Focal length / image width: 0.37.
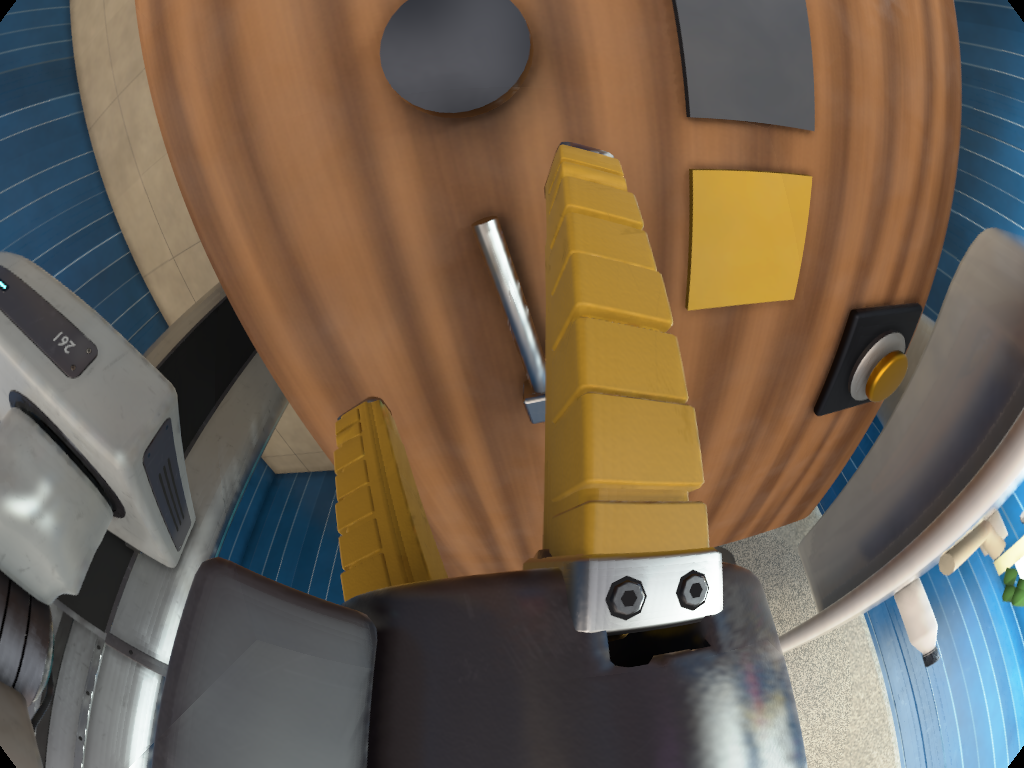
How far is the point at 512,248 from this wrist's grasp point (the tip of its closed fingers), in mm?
61

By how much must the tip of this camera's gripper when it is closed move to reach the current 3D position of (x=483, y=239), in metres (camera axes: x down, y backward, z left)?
(-0.053, -0.012, 0.017)

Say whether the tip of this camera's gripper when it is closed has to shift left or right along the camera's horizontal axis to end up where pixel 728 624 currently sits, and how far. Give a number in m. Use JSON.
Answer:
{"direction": "right", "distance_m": 0.021}

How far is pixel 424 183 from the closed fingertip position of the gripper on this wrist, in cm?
9.0

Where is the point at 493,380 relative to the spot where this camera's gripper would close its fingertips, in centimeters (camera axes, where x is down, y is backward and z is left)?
(0.6, -7.7, 1.5)

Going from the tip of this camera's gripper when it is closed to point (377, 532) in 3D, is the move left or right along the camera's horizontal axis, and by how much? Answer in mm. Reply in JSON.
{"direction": "left", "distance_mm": 41}

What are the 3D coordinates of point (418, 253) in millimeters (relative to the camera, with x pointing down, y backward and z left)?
(-61, -167, 44)

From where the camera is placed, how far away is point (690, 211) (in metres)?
0.153

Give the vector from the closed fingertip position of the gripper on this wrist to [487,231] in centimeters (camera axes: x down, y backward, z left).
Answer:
(-5.6, -0.9, 1.5)

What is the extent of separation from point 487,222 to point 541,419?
0.111 m

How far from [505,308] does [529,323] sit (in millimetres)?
14

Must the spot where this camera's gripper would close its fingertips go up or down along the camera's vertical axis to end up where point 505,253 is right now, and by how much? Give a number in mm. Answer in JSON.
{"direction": "up", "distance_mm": 49}

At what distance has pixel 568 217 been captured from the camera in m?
0.064

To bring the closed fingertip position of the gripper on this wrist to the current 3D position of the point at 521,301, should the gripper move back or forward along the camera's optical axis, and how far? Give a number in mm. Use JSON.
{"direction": "forward", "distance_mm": 32}

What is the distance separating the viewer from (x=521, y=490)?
0.952 ft

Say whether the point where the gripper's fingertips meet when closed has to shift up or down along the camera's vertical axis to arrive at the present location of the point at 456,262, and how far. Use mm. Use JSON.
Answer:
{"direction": "up", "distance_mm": 49}

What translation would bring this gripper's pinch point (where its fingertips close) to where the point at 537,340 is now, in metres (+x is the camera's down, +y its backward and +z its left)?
(-0.014, -0.047, -0.008)

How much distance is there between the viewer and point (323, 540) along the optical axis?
1.278 m

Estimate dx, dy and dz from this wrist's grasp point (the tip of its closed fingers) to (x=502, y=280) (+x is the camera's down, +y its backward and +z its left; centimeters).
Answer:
(-3.8, -2.3, 0.9)
